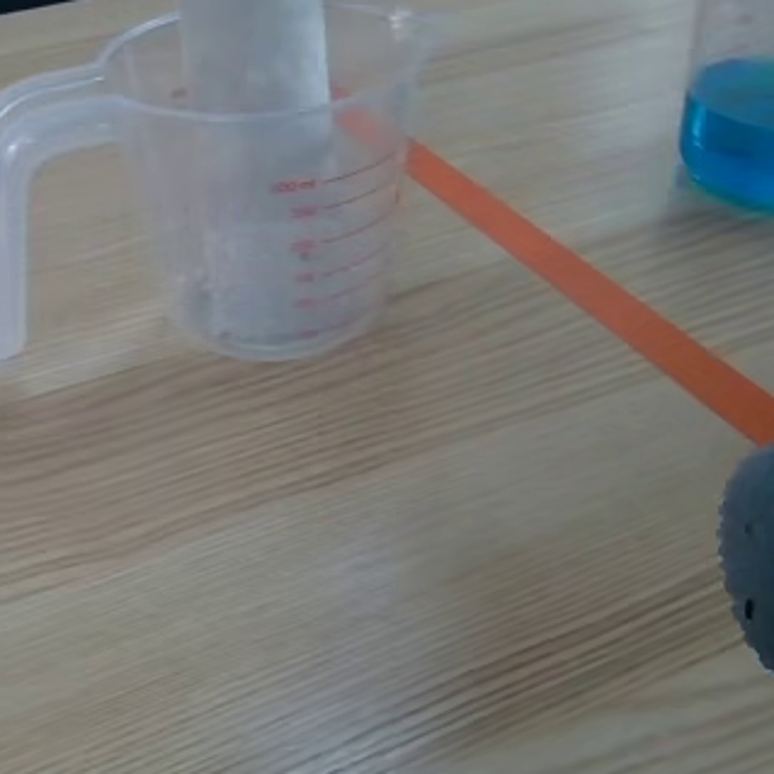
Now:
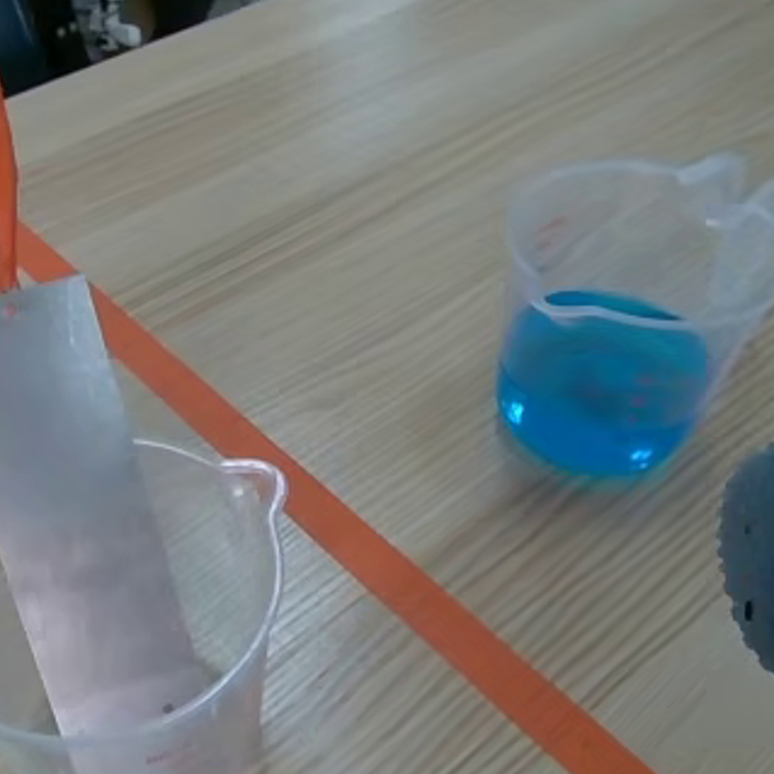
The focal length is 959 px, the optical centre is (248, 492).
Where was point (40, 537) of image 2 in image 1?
[220, 69]
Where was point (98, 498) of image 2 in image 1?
[275, 44]
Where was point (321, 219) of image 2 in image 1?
[539, 42]
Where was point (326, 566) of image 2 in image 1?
[479, 240]
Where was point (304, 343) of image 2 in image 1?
[499, 111]
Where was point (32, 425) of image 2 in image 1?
out of view
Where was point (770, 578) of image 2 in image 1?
on the gripper
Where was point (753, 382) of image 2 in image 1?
out of view
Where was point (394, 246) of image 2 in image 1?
[606, 62]
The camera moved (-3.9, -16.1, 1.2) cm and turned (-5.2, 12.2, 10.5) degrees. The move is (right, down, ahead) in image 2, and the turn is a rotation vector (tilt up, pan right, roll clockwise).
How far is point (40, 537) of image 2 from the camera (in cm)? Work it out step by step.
Same point in image 1: (220, 69)
Lens distortion: small
With the camera's turn undone = (220, 69) rotated by (5.2, -12.2, -10.5) degrees = (-87, -26)
Disparity in y = -26 - 537 = -563 px
Pixels from centre = -26 - 492 = -518 px
Depth = (focal length * move down - pixels from centre * move ahead) / disparity = (959 * (-16.1) - (-518) * 1.2) / (-563) = (-15439.9 - (-621.6)) / (-563) = -14818.3 / (-563) = 26.3 cm
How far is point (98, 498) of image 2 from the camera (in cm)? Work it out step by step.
Same point in image 1: (275, 44)
Lens distortion: small
With the camera's turn undone = (275, 44) rotated by (5.2, -12.2, -10.5) degrees = (-32, -59)
Disparity in y = -59 - 498 = -557 px
Pixels from centre = -59 - 492 = -551 px
Depth = (focal length * move down - pixels from centre * move ahead) / disparity = (959 * (-16.1) - (-551) * 1.2) / (-557) = (-15439.9 - (-661.2)) / (-557) = -14778.7 / (-557) = 26.5 cm
